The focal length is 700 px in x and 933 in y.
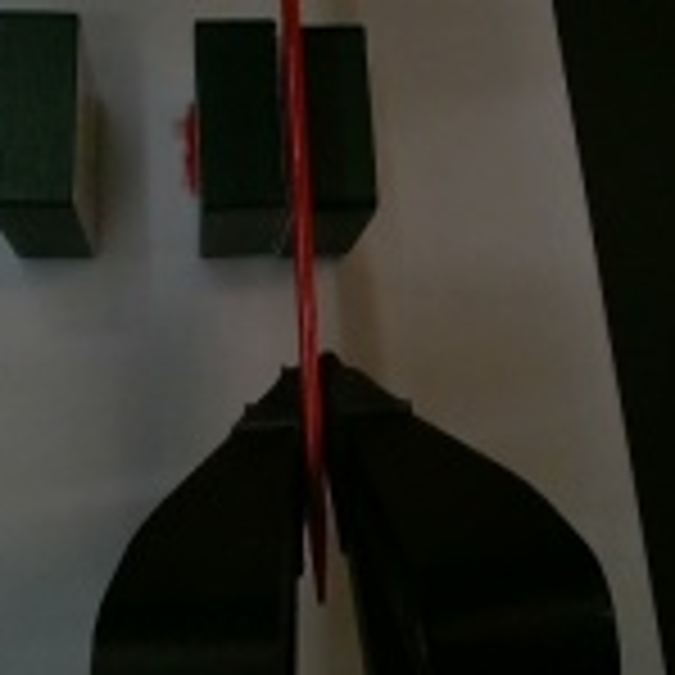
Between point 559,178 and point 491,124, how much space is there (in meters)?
0.022

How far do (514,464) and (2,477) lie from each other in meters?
0.129

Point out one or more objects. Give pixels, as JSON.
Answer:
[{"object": "knife", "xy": [296, 124]}]

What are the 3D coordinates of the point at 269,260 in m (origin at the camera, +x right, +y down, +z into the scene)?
(-0.018, -0.015, 0.181)

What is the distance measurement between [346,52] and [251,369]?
63mm

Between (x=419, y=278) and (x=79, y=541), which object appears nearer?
(x=79, y=541)

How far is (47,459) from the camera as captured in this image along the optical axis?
166mm

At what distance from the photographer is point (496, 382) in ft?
0.620

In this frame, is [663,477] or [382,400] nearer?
[382,400]

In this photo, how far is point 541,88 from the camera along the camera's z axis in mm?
201

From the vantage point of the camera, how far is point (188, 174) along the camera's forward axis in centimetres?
18.0

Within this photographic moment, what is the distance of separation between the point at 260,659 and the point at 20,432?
0.387 feet

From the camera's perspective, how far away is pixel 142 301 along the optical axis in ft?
0.572

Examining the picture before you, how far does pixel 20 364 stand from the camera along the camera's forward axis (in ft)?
0.550

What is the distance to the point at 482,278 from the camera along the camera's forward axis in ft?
0.628

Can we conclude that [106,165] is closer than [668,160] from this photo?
Yes

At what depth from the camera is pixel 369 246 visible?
0.187 meters

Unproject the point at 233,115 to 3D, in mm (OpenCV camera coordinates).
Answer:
(-23, -36, 150)
